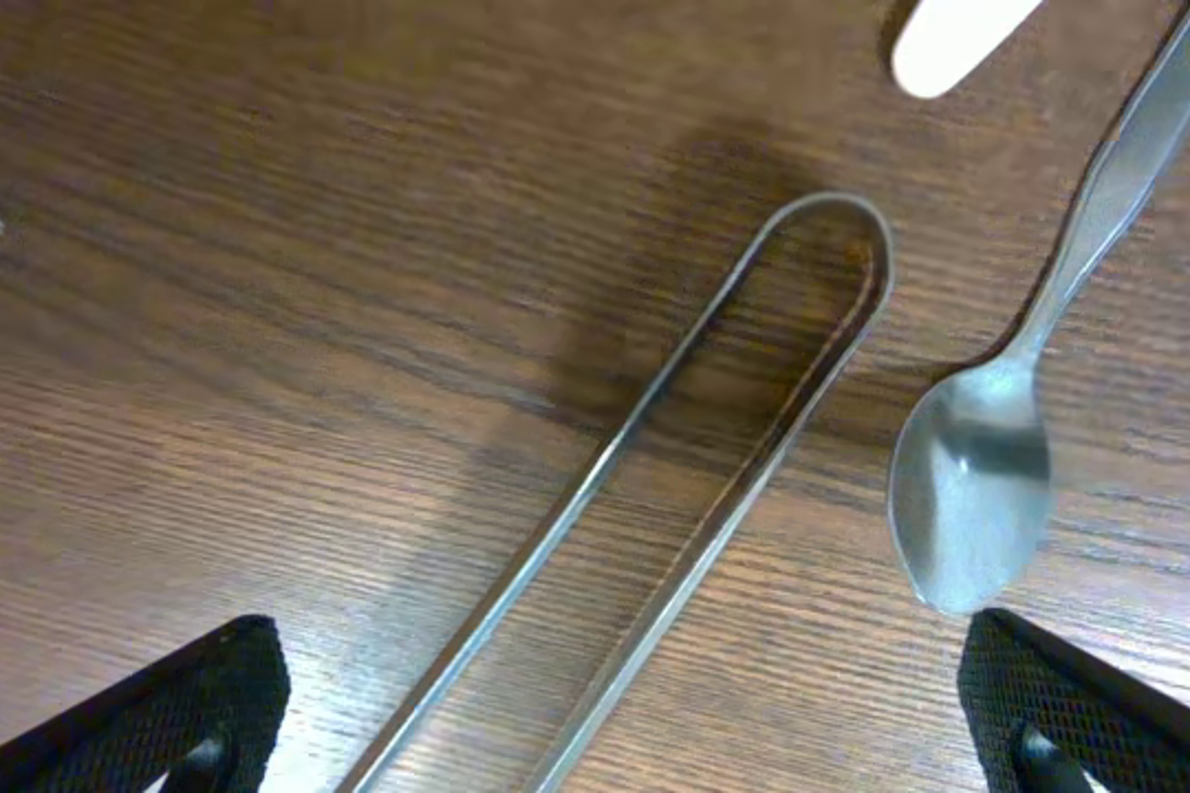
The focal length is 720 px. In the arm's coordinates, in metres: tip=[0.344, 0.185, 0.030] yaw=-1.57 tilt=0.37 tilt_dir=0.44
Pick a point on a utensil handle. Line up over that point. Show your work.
Utensil handle: pixel (1142, 144)
Where the gripper would land: (659, 549)
Offset right in the picture ≈ 0.077 m
Offset up in the picture ≈ 0.073 m
Picture right, in the arm's axes = (cos(yaw), sin(yaw)) = (cos(-1.57), sin(-1.57)) = (0.001, -1.000)
Picture up, in the arm's axes = (-sin(yaw), cos(yaw)) = (1.000, 0.001)
Move = offset right * picture right + offset up * picture up = 0.077 * (0.001, -1.000) + 0.073 * (1.000, 0.001) = (0.073, -0.077) m
Goal = tip + move = (0.344, 0.185) + (0.073, -0.077) = (0.417, 0.108) m
Distance to move = sqrt(0.073^2 + (-0.077)^2) = 0.106 m
Lined up to begin with (within 0.02 m)? 0.106 >= 0.02, so no
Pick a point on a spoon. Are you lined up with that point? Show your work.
Spoon: pixel (970, 463)
Where the gripper would land: (659, 549)
Offset right in the picture ≈ 0.054 m
Offset up in the picture ≈ 0.019 m
Picture right, in the arm's axes = (cos(yaw), sin(yaw)) = (cos(-1.57), sin(-1.57)) = (0.001, -1.000)
Picture up, in the arm's axes = (-sin(yaw), cos(yaw)) = (1.000, 0.001)
Move = offset right * picture right + offset up * picture up = 0.054 * (0.001, -1.000) + 0.019 * (1.000, 0.001) = (0.019, -0.054) m
Goal = tip + move = (0.344, 0.185) + (0.019, -0.054) = (0.363, 0.131) m
Distance to move = sqrt(0.019^2 + (-0.054)^2) = 0.057 m
Lined up (within 0.02 m)? 0.057 >= 0.02, so no
